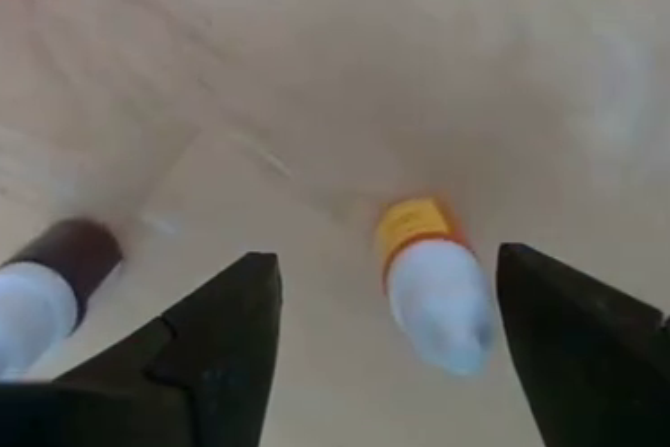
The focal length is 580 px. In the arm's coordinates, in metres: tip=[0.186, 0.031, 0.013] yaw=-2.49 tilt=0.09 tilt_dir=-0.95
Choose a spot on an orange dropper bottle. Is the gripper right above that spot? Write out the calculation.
Orange dropper bottle: pixel (431, 288)
Going straight down, the gripper lands at: (391, 264)
Error right in the picture ≈ 0.006 m
Error up in the picture ≈ 0.000 m
Picture right, in the arm's axes = (cos(yaw), sin(yaw)) = (cos(-2.49), sin(-2.49)) = (-0.795, -0.606)
Picture up, in the arm's axes = (-sin(yaw), cos(yaw)) = (0.606, -0.795)
Move = error right · picture right + error up · picture up = 0.006 · (-0.795, -0.606) + 0.000 · (0.606, -0.795) = (-0.005, -0.004) m
Goal = tip + move = (0.186, 0.031) + (-0.005, -0.004) = (0.181, 0.027) m
Distance to move = √((-0.005)² + (-0.004)²) = 0.006 m
Lined up (within 0.02 m)? 0.006 < 0.02, so yes
